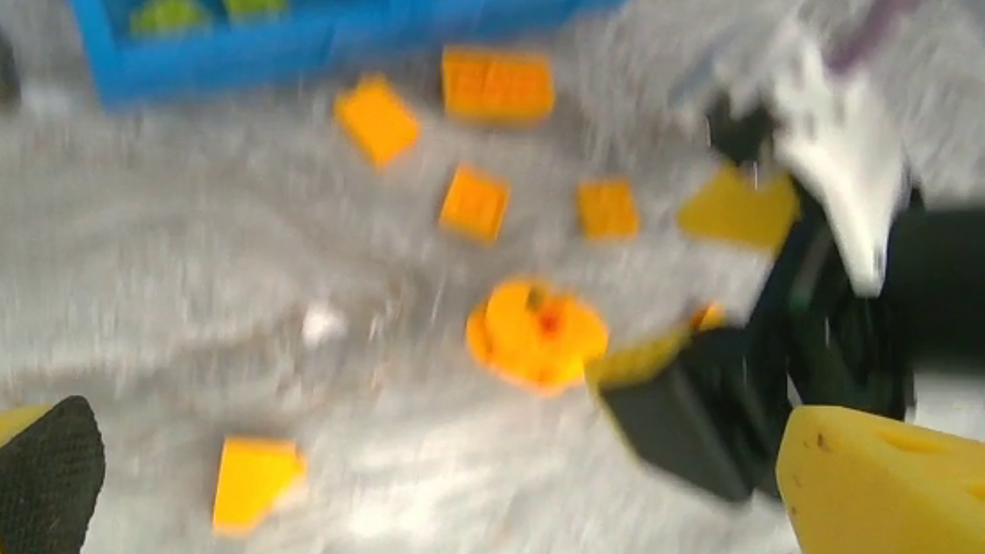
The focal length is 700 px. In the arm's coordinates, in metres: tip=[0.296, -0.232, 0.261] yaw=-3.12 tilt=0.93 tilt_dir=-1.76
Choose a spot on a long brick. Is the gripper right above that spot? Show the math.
Long brick: pixel (496, 86)
Spot straight below the gripper: (289, 498)
Gap right in the image ≈ 0.096 m
Gap up in the image ≈ 0.212 m
Image right, in the arm's axes = (cos(yaw), sin(yaw)) = (cos(-3.12), sin(-3.12)) = (-1.000, -0.022)
Image up, in the arm's axes = (-sin(yaw), cos(yaw)) = (0.022, -1.000)
Move = gap right * image right + gap up * image up = 0.096 * (-1.000, -0.022) + 0.212 * (0.022, -1.000) = (-0.091, -0.214) m
Target = tip + move = (0.296, -0.232) + (-0.091, -0.214) = (0.205, -0.446) m
Distance to move = sqrt((-0.091)^2 + (-0.214)^2) = 0.233 m
Lined up (within 0.02 m)? 0.233 >= 0.02, so no
